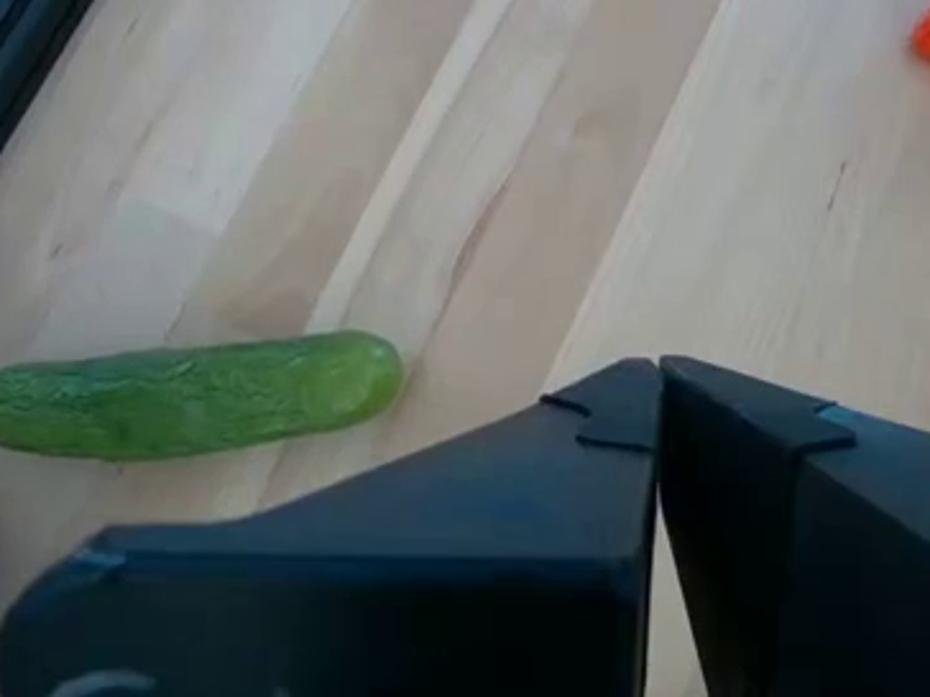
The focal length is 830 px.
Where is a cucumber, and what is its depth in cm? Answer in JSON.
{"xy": [167, 397], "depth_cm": 28.4}
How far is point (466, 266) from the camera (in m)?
0.331
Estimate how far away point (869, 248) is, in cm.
33.3
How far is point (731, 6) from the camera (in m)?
0.352
